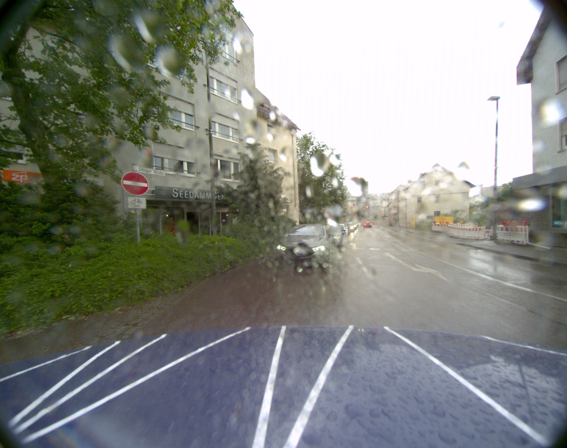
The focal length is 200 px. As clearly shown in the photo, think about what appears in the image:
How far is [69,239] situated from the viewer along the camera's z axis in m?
4.27

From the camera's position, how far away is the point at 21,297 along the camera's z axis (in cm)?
335

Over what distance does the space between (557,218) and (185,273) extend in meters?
16.2

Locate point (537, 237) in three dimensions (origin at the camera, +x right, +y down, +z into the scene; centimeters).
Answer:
(1348, 57, 1060)

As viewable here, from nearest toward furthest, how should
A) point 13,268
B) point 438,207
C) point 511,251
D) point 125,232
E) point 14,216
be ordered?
point 13,268 → point 14,216 → point 125,232 → point 511,251 → point 438,207

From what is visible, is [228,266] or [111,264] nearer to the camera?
[111,264]

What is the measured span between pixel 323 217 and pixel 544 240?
32987 mm

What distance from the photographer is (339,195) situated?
107 ft

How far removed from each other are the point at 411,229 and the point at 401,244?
21.8 m

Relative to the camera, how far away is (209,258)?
5938 mm

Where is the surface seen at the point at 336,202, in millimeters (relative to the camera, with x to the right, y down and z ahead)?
(8845, -4035, 33586)

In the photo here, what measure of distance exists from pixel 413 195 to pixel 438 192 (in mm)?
3811

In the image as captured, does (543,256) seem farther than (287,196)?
No

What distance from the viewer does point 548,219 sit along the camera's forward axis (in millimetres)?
9830

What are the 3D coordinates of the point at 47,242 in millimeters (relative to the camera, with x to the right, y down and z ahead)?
(-5413, 374, 4547)

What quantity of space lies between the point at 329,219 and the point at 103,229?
39265mm

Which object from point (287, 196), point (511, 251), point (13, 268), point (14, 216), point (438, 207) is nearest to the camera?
point (13, 268)

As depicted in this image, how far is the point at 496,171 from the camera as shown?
1391 centimetres

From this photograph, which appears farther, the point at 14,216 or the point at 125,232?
the point at 125,232

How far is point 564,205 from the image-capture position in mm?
9362

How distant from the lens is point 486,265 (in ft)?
24.5

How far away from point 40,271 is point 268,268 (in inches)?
215

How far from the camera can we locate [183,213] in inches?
522
